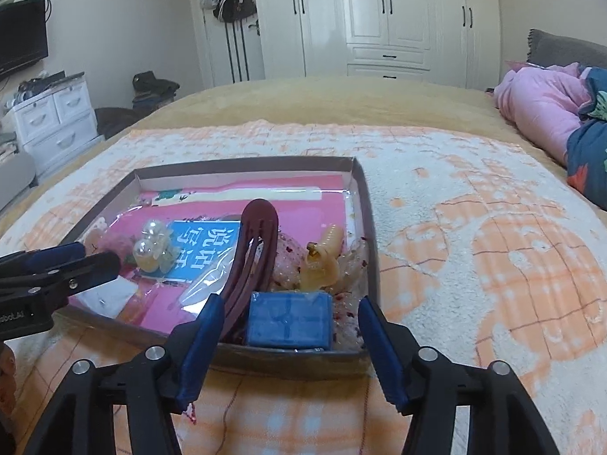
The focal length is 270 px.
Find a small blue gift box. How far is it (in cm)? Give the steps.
Location: (289, 325)
Opposite edges: (247, 319), (333, 320)
Apparent size = √((333 − 247)² + (320 − 319)²) = 86 px
True size ≈ 4.3 cm
Depth = focal length × true size / apparent size = 270 × 4.3 / 86 = 13.5 cm
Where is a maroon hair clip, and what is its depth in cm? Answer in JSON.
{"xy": [250, 252], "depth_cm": 18.1}
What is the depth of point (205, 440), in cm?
11.1
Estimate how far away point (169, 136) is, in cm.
56.6
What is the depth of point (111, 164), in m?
0.475
